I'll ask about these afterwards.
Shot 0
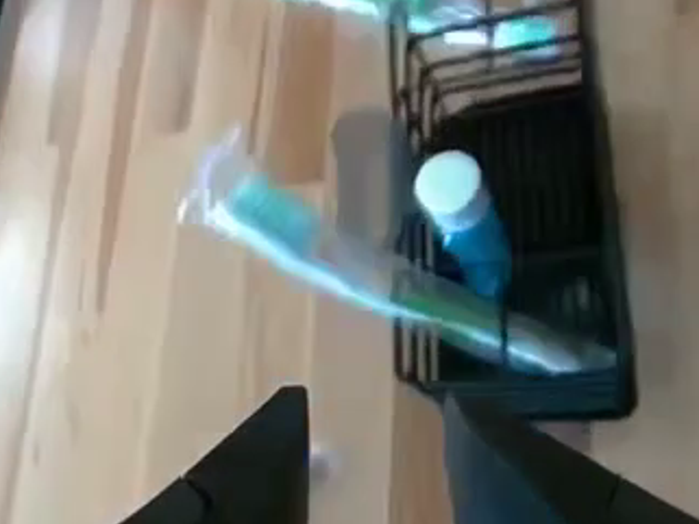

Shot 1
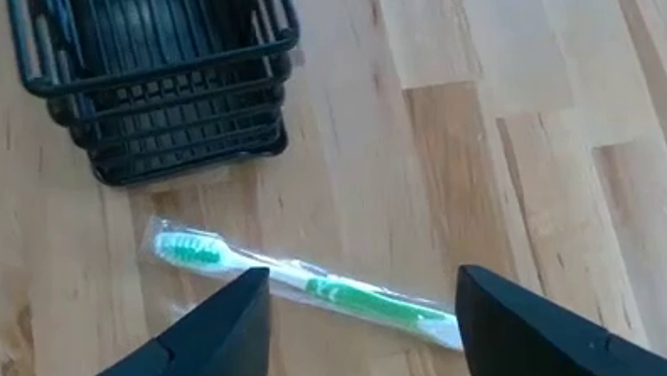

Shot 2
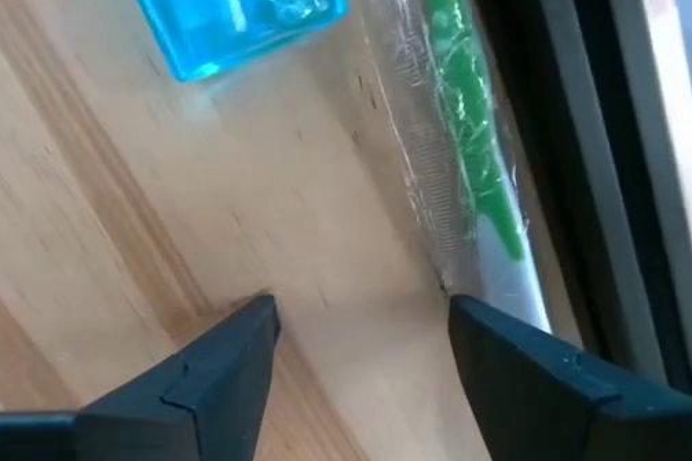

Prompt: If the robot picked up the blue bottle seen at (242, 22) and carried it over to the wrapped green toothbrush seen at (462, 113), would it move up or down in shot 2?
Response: Down

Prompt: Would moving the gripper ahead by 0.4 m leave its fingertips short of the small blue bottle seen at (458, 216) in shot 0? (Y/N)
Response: N

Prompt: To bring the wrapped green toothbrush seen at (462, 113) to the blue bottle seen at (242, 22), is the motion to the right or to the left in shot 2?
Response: Left

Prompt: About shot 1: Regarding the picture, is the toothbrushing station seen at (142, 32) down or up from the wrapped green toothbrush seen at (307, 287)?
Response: Up

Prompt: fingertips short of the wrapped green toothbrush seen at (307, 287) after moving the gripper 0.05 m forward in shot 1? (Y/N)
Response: Y

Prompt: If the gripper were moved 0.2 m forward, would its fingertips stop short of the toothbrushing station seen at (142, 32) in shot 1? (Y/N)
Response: N

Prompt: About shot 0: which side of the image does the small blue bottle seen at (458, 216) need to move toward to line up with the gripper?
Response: Left

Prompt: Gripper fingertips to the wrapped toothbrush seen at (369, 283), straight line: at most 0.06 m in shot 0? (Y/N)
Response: N

